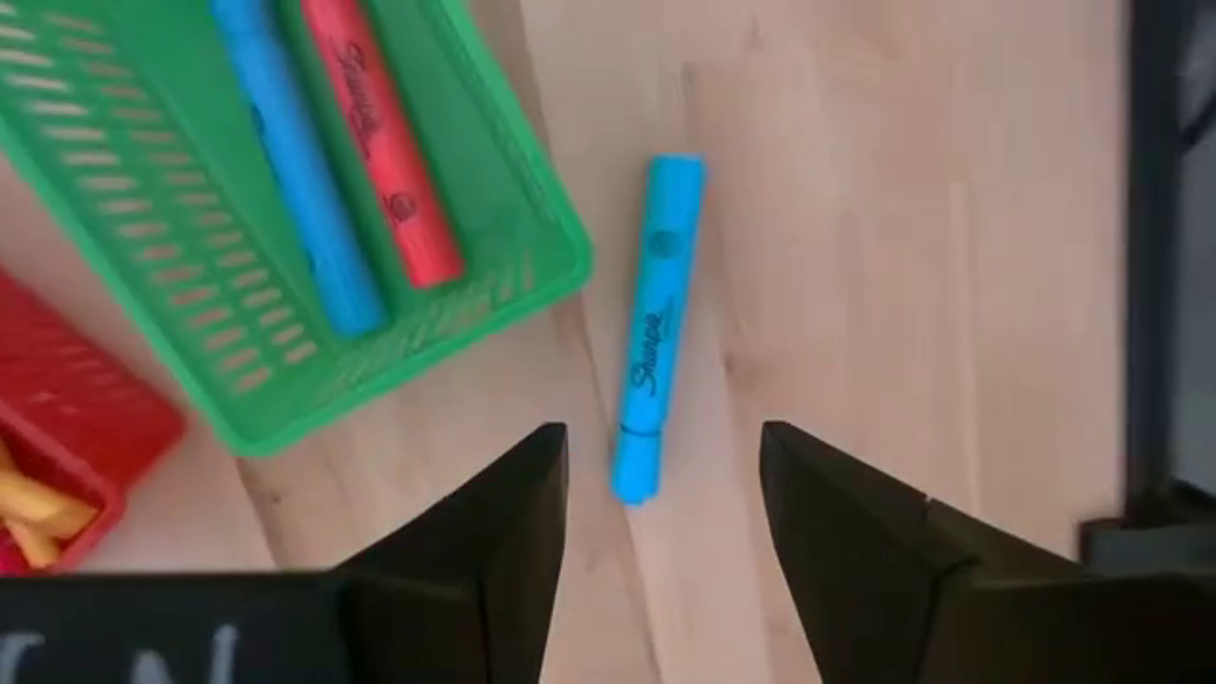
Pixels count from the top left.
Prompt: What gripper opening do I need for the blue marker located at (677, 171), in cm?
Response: 1.7 centimeters wide.

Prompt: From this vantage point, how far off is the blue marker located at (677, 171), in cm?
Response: I'd say 20.0 centimeters.

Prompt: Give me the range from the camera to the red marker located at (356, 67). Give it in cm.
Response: Somewhere near 18.2 centimeters.

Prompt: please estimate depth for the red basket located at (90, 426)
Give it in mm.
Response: Maybe 182 millimeters.

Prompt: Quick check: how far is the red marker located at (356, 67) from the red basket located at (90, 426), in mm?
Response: It's about 134 millimeters.

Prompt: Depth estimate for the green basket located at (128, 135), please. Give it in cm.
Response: The camera is 17.7 centimeters from the green basket located at (128, 135).

